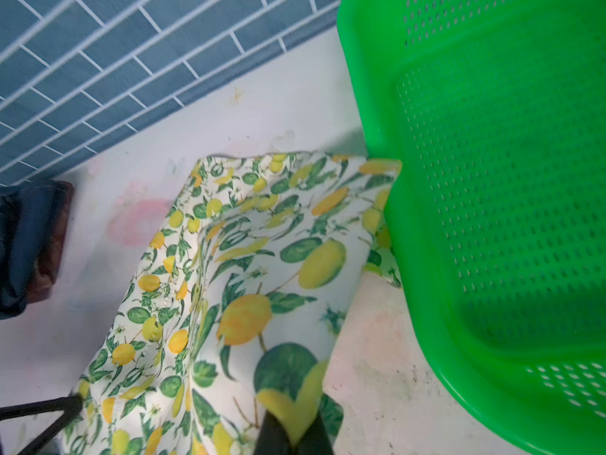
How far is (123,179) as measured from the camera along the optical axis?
45.8cm

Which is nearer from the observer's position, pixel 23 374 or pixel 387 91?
pixel 387 91

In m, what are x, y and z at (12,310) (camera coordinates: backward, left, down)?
(-0.388, 0.469, 0.124)

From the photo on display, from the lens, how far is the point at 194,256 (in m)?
0.31

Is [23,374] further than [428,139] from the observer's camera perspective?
Yes

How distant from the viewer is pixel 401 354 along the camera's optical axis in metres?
0.23

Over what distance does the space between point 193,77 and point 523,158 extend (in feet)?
1.57

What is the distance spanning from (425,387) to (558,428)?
0.10 metres

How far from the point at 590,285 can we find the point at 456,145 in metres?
0.15

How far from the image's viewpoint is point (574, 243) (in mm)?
219

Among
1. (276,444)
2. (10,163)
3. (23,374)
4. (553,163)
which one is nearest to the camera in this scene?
(276,444)

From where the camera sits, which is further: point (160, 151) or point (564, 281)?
point (160, 151)

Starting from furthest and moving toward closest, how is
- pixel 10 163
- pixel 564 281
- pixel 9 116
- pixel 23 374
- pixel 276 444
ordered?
pixel 10 163, pixel 9 116, pixel 23 374, pixel 564 281, pixel 276 444

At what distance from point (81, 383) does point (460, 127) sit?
1.534ft

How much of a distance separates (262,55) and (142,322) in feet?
1.38

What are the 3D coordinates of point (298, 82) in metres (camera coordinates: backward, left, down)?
(-0.383, 0.008, -0.195)

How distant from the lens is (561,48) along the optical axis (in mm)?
271

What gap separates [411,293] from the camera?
163mm

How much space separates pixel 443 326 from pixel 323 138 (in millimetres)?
248

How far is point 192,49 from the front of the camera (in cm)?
41.5

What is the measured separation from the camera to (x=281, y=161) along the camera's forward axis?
29.4 centimetres

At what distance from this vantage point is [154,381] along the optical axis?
0.820 ft

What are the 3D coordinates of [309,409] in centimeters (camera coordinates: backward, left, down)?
(-7.3, -0.2, 4.8)
